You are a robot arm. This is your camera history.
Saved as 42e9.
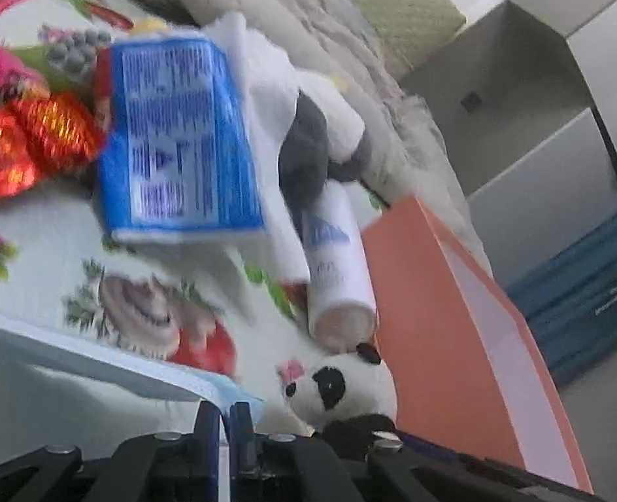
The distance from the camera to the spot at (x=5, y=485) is 7 cm.
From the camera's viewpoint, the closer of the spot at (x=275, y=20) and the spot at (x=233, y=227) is the spot at (x=233, y=227).
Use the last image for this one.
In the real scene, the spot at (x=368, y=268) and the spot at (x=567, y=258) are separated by 239 cm, point to point.
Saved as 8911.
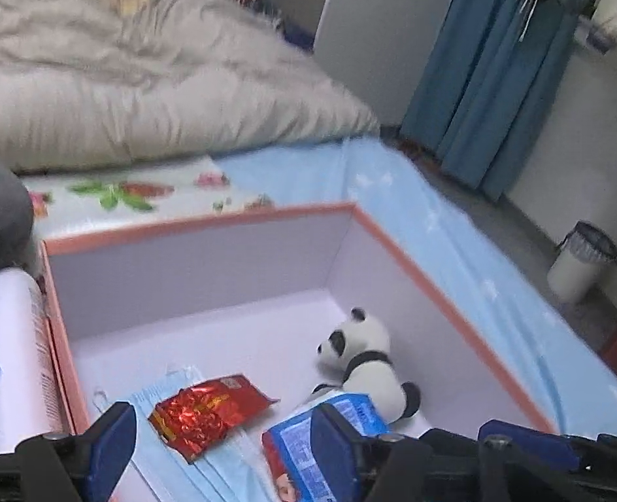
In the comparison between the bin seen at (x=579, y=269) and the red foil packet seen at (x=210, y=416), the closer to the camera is the red foil packet.
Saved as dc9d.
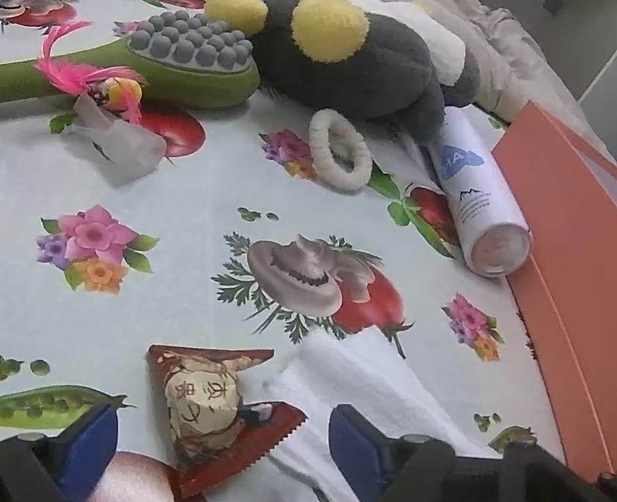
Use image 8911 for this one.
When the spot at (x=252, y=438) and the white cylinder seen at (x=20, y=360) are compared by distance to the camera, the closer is the white cylinder seen at (x=20, y=360).
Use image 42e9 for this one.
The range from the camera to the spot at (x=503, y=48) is 211 cm.
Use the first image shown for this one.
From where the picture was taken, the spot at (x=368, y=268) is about 46 cm away.
